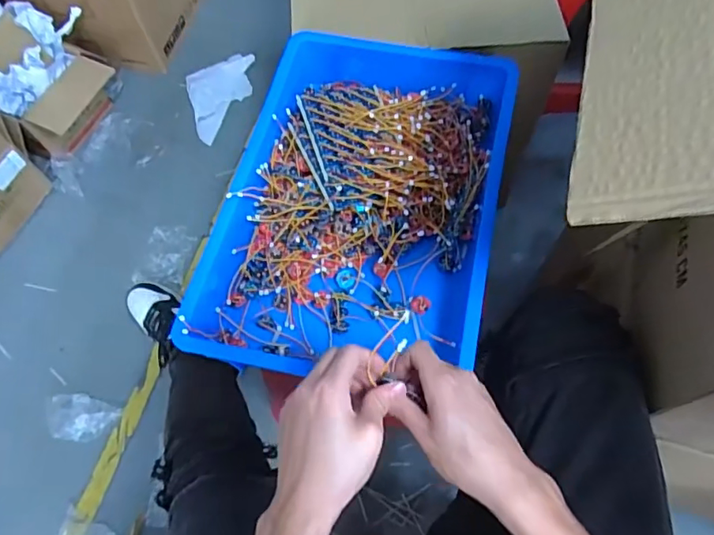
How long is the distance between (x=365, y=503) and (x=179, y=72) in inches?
43.14

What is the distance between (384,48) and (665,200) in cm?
52.5

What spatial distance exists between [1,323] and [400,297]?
0.89 meters

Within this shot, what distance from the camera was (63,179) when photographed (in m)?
1.20

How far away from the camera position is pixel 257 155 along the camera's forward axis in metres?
0.62

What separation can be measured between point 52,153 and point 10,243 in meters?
0.22

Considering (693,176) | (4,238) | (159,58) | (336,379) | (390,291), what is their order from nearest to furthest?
(693,176) → (336,379) → (390,291) → (4,238) → (159,58)

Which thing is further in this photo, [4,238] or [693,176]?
[4,238]

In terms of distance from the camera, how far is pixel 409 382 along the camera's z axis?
0.43 m

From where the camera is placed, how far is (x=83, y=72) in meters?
1.17

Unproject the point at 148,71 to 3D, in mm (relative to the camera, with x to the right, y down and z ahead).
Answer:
(-520, -489, 1337)

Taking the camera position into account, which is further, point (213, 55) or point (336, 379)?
point (213, 55)

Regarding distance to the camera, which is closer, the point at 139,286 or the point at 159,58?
the point at 139,286

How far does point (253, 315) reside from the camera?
60.6cm

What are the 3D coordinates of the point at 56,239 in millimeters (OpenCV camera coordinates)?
(-683, -64, 1221)

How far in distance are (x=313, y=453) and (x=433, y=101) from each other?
1.645 feet

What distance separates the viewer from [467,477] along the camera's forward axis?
0.36 metres

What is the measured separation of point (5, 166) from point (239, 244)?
77.9 cm

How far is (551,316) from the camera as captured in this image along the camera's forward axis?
0.52 metres

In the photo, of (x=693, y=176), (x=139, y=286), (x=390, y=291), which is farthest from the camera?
(x=139, y=286)

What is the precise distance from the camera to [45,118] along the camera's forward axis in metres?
1.12

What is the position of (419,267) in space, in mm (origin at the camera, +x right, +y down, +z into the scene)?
(72, 0, 616)

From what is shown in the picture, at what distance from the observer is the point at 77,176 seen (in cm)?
120.2
